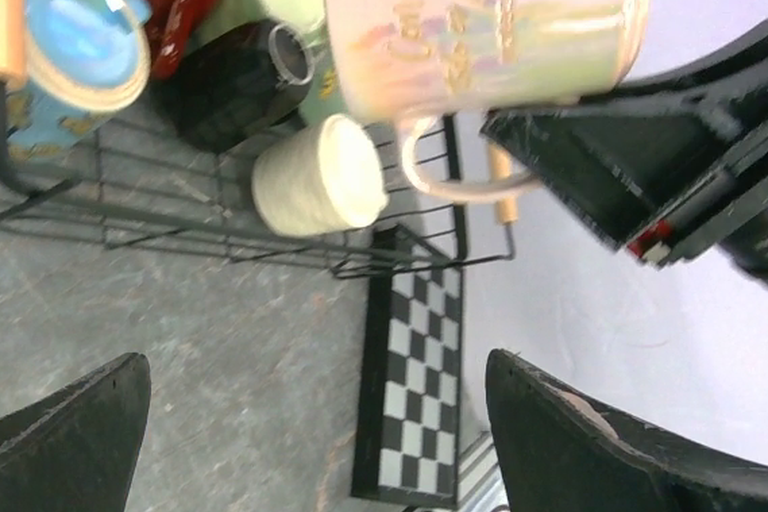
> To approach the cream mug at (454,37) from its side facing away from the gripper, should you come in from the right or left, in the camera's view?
Right.
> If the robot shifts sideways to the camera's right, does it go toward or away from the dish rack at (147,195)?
Away from.
